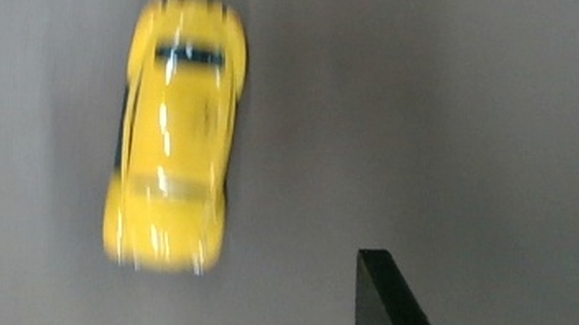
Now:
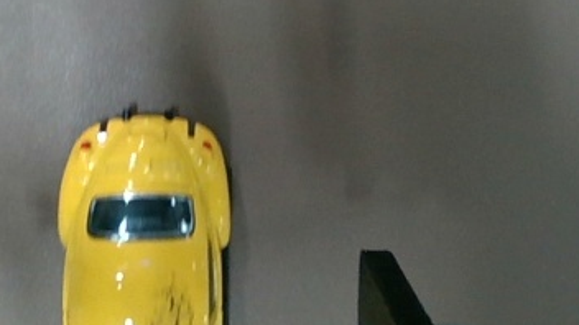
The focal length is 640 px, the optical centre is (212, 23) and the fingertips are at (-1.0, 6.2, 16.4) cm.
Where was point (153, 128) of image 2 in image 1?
[200, 5]
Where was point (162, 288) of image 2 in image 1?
[202, 99]
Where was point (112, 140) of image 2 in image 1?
[170, 7]
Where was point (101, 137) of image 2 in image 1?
[162, 4]
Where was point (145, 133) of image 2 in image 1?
[194, 7]
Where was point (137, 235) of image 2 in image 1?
[189, 62]
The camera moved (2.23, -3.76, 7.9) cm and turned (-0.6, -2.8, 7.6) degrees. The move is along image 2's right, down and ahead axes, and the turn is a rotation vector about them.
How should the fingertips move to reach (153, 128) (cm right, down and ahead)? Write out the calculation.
Match in image 1: (200, 5)
Lens distortion: small
Without the rotation = (200, 5) rotated by (0.6, 2.8, -7.6) degrees = (228, -2)
Parallax in y = -2 - 128 = -130 px
Pixels from centre = -2 - 23 = -25 px
Depth = (focal length × move down - pixels from centre × move ahead) / parallax = (640 × (-3.76) - (-25) × 7.9) / (-130) = (-2406.4 - (-197.5)) / (-130) = -2208.9 / (-130) = 17.0 cm
Right of the camera = (x - centre x) × depth / focal length = (153 - 212) × 17.0 / 640 = -1.6 cm
Down from the camera = (y - centre y) × depth / focal length = (128 - 23) × 17.0 / 640 = 2.8 cm
From the fingertips = (right, down, depth) - fingertips = (-1.6, 2.8, 17.0) - (-1.0, 6.2, 16.4) = (-0.6, -3.4, 0.6) cm
Between the fingers? no
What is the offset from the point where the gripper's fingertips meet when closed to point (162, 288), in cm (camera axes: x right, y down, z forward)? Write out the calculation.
Match in image 1: (202, 99)
Lens distortion: small
Without the rotation = (202, 99) rotated by (0.6, 2.8, -7.6) degrees = (243, 91)
Parallax in y = 91 - 288 = -197 px
Pixels from centre = 91 - 23 = 68 px
Depth = (focal length × move down - pixels from centre × move ahead) / parallax = (640 × (-3.76) - 68 × 7.9) / (-197) = (-2406.4 - 537.2) / (-197) = -2943.6 / (-197) = 14.9 cm
Right of the camera = (x - centre x) × depth / focal length = (162 - 212) × 14.9 / 640 = -1.2 cm
Down from the camera = (y - centre y) × depth / focal length = (288 - 23) × 14.9 / 640 = 6.2 cm
From the fingertips = (right, down, depth) - fingertips = (-1.2, 6.2, 14.9) - (-1.0, 6.2, 16.4) = (-0.2, 0.0, -1.5) cm
Between the fingers? yes
